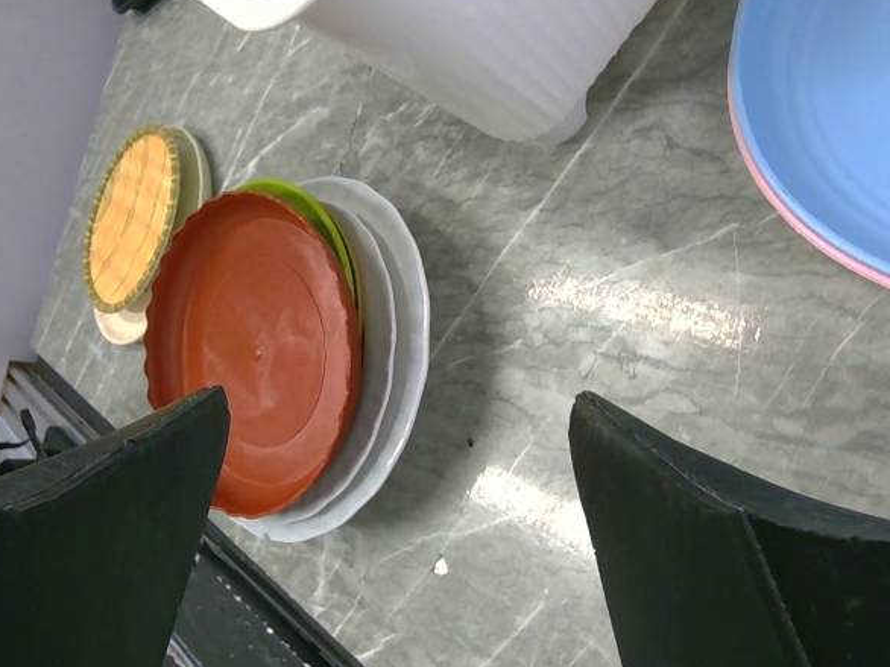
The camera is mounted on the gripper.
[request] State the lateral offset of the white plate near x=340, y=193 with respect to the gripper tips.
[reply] left 0.039 m
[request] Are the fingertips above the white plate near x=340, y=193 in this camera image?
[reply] no
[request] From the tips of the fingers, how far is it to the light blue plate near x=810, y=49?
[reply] 0.208 m
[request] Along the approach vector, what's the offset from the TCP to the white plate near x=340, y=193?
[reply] 0.193 m
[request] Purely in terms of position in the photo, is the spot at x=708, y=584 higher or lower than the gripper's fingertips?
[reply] lower
